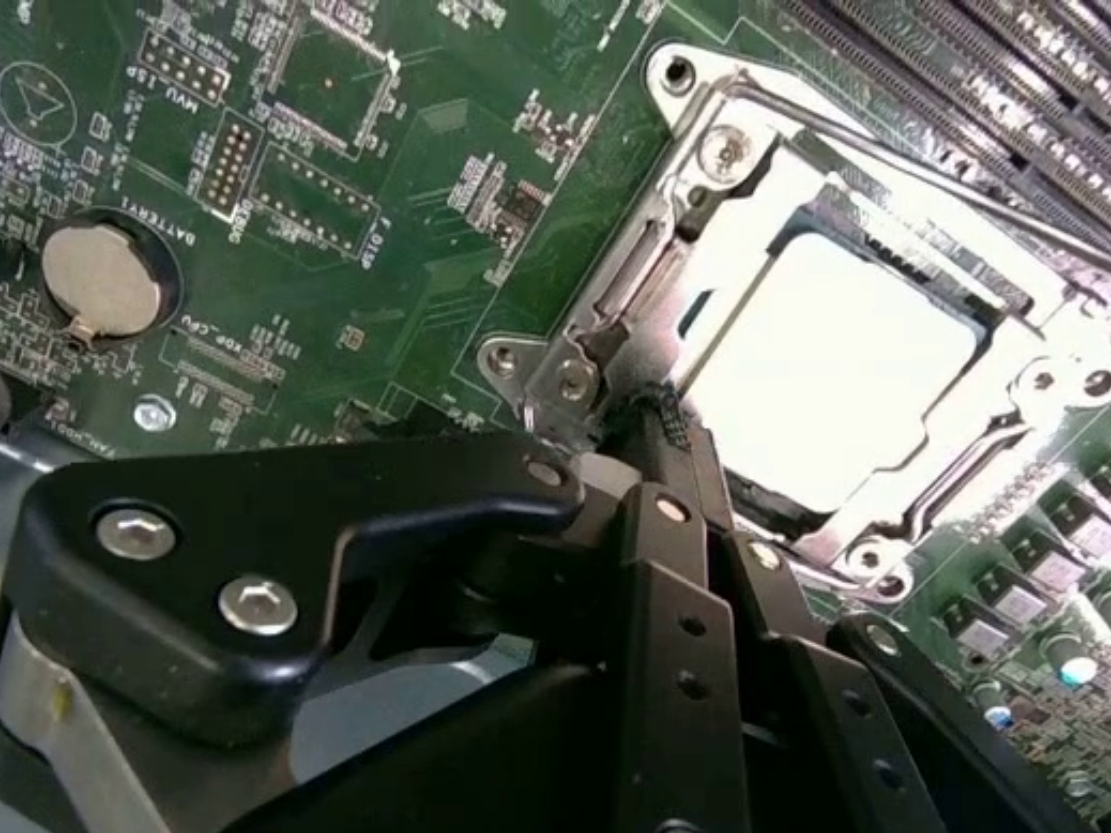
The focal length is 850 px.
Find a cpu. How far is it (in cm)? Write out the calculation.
Pixel: (842, 360)
Edges: (762, 482), (894, 274)
Apparent span = √((894 - 762)² + (482 - 274)²) = 246 px
Actual span ≈ 4.3 cm
Distance = focal length · actual span / apparent span = 850 · 4.3 / 246 = 14.9 cm
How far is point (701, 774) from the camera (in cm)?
7.4
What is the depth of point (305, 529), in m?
0.085
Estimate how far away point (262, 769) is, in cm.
7.3
